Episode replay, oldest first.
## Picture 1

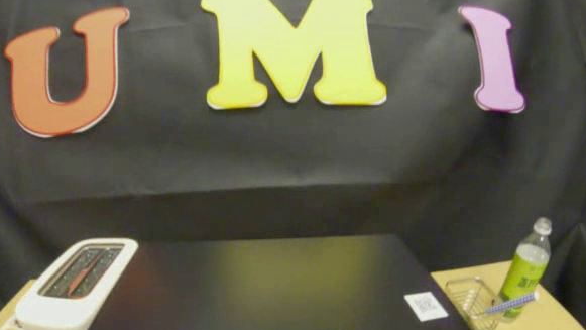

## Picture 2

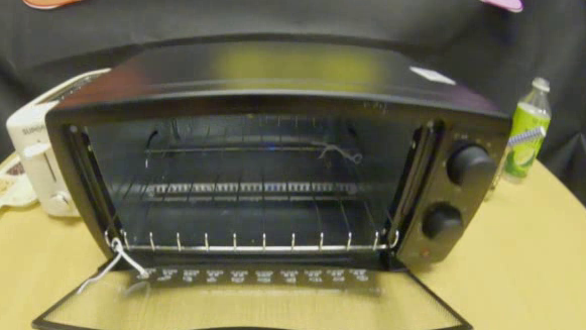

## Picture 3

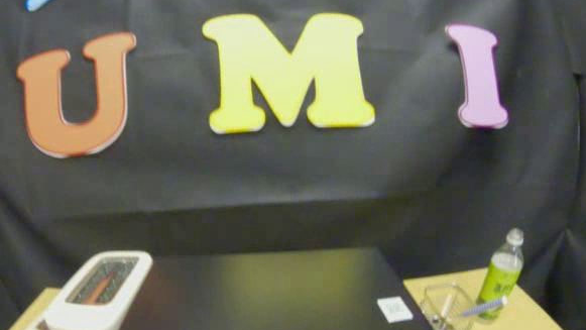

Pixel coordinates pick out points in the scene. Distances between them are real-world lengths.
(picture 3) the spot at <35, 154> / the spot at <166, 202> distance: 37.7 cm
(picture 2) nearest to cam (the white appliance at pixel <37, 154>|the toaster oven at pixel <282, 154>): the white appliance
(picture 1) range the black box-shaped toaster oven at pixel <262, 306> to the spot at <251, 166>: 39.9 cm
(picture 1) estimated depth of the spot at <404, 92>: 63.6 cm
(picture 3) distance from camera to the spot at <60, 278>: 67.1 cm
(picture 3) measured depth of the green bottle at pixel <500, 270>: 44.4 cm
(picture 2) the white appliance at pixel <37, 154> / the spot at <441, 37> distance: 74.7 cm
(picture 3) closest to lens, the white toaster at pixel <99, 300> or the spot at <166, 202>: the white toaster at pixel <99, 300>
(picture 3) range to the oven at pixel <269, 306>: 30.0 cm
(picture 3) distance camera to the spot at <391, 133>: 73.0 cm
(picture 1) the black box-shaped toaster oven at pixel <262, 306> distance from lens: 23.2 cm
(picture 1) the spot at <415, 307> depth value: 22.8 cm
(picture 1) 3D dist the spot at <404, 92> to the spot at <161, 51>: 48.2 cm
